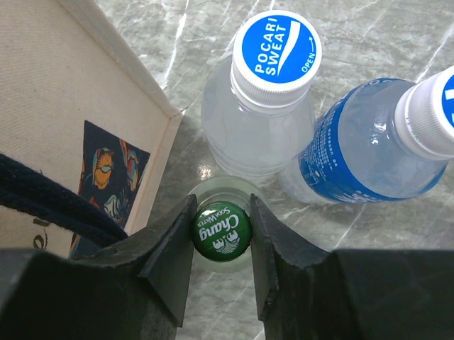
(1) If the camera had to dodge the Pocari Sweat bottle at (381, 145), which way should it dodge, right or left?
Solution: Left.
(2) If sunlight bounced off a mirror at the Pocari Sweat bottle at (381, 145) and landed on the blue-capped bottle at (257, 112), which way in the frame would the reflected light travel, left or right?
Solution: Left.
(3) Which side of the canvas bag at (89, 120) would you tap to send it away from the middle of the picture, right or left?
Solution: Right.
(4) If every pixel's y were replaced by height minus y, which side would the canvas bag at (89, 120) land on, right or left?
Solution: Left.
